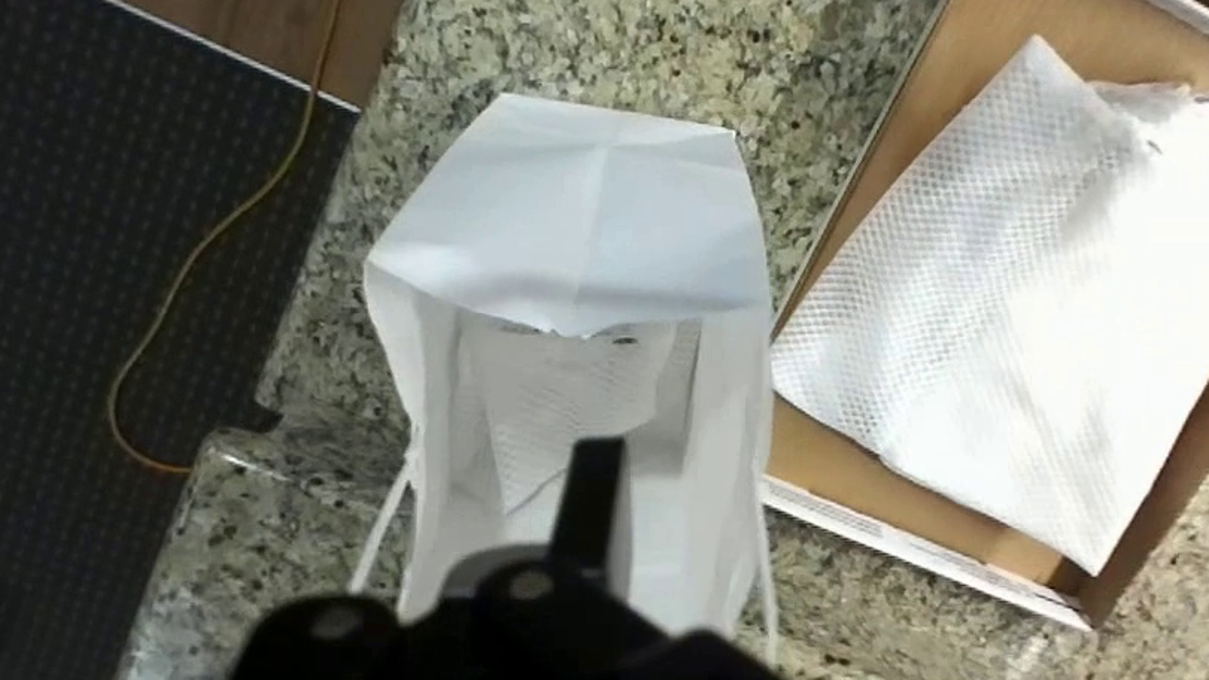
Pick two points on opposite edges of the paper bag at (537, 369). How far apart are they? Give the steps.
Real size ~ 13.8 cm
Opposite edges: (387, 362), (771, 381)
Size in the image = sqrt((771 - 387)**2 + (381 - 362)**2) = 384 px
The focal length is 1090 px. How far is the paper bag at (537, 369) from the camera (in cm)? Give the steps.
Distance = focal length * real size / size in the image = 1090 * 13.8 / 384 = 39.2 cm
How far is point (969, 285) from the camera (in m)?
0.687
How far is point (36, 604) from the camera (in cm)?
168.6
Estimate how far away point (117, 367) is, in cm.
155.7
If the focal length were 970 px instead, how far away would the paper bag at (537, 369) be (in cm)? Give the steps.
Distance = focal length * real size / size in the image = 970 * 13.8 / 384 = 34.9 cm
